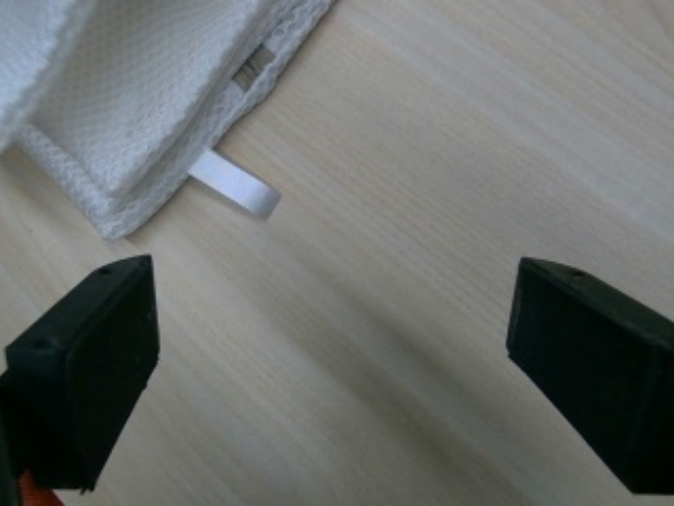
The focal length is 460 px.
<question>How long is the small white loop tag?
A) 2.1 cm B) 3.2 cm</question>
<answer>B</answer>
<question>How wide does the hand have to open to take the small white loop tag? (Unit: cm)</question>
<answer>1.2 cm</answer>
